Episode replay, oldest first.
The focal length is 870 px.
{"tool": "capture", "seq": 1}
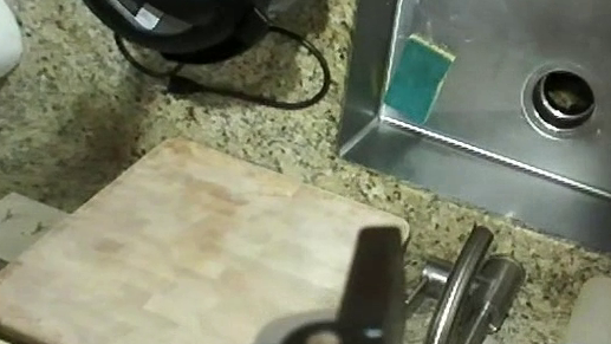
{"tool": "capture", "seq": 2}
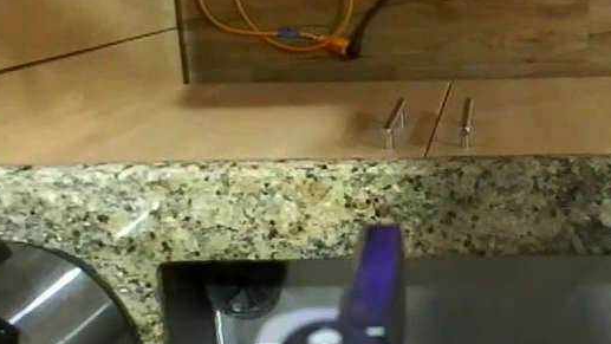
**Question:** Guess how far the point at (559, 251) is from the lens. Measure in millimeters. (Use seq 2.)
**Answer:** About 799 millimetres.

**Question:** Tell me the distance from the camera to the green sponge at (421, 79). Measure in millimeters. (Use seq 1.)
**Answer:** About 1212 millimetres.

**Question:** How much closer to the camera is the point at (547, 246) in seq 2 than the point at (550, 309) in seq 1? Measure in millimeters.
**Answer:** 297 millimetres.

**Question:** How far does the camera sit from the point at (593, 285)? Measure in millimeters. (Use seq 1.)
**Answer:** About 1042 millimetres.

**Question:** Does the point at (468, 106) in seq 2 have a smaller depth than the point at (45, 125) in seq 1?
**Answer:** Yes.

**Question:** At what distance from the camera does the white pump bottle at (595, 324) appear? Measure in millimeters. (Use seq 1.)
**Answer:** About 982 millimetres.

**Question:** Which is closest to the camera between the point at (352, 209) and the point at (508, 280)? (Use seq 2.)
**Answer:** The point at (352, 209).

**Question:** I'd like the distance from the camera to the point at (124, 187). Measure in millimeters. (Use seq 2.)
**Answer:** About 874 millimetres.

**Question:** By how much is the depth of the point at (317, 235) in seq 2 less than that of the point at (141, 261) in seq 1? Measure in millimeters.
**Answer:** 212 millimetres.

